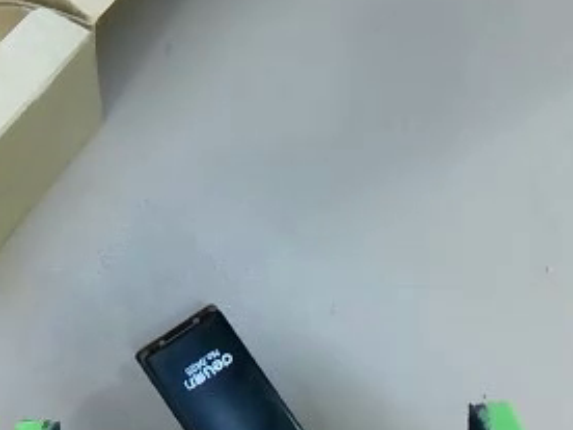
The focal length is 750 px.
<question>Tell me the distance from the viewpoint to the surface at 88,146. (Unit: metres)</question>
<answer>0.257</answer>
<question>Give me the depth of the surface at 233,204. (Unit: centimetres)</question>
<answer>26.4</answer>
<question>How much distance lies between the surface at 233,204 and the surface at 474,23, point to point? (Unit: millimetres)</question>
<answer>124</answer>
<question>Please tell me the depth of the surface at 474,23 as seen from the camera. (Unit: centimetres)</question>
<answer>29.3</answer>
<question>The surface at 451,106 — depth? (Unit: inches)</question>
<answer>11.2</answer>
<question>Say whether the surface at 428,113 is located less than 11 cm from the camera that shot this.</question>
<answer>no</answer>
